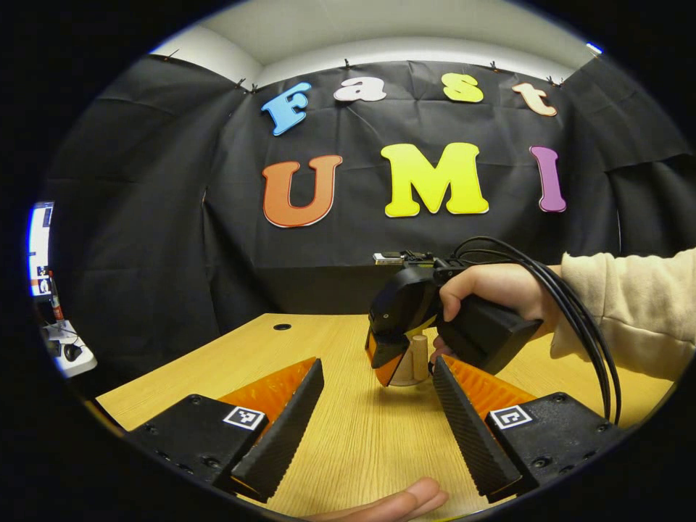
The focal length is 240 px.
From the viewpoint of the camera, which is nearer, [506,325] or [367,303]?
[506,325]

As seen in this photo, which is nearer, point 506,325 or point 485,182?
point 506,325

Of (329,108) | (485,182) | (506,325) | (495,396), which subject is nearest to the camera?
(495,396)

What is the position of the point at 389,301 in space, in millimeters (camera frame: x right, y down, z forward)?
(37, 42, 205)

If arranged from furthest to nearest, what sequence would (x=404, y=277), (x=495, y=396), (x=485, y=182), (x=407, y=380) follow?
(x=485, y=182)
(x=407, y=380)
(x=404, y=277)
(x=495, y=396)

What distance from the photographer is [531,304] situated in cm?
14.1

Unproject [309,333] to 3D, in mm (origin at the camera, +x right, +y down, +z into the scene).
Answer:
(-104, 212, 576)

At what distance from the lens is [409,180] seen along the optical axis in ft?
2.340

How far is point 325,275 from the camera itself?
0.757m

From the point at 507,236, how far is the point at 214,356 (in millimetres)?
927

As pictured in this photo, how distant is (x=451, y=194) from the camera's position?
0.687 m

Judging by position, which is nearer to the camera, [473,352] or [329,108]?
[473,352]

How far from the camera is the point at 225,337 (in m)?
0.548

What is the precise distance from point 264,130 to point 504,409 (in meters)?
1.131

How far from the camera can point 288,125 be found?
31.63 inches

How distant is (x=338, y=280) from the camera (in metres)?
0.754

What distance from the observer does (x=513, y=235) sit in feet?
2.073

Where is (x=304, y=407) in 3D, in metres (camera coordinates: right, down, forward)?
(-0.027, 0.090, 0.102)

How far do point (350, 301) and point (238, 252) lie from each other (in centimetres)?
44.3

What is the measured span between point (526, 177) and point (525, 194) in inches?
3.15

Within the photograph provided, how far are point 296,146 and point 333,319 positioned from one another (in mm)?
736

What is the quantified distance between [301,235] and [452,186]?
21.37 inches

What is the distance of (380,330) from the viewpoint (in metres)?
0.223
